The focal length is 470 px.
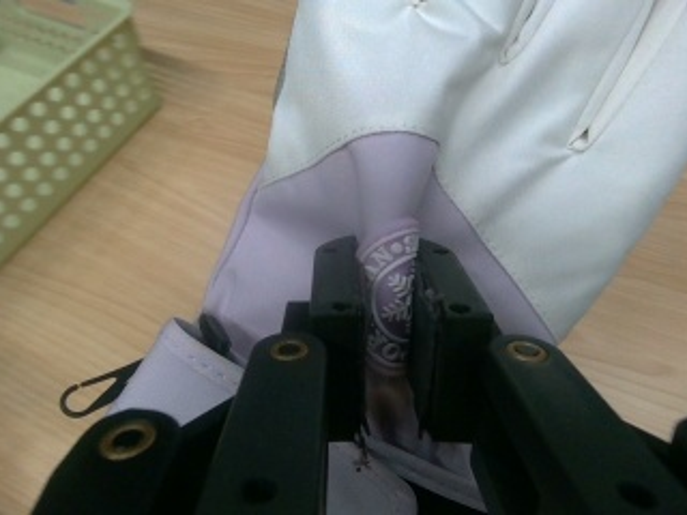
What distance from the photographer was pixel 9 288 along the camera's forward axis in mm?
299

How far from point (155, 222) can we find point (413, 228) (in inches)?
10.76

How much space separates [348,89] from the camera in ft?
0.306

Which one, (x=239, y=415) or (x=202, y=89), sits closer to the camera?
(x=239, y=415)

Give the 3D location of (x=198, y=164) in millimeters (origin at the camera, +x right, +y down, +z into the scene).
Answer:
(-109, -70, 348)

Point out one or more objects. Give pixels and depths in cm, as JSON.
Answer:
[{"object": "white-and-lilac glove", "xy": [479, 138], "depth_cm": 9.8}, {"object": "bench", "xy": [147, 202], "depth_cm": 33.2}]

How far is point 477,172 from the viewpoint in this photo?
0.099 meters

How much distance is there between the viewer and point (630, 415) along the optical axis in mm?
245

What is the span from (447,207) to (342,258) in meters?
0.026

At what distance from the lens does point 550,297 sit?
11.2 cm

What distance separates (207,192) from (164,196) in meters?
0.032

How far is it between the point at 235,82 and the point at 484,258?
1.140ft

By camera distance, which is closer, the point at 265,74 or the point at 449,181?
the point at 449,181

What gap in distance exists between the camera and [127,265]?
12.04 inches

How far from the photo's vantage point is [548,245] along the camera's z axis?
104 mm

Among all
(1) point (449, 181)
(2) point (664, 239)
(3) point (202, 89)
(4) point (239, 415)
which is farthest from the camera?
(3) point (202, 89)

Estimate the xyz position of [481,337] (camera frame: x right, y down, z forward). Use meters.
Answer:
(0.022, 0.013, 0.075)

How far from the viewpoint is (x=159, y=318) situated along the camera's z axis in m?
0.285
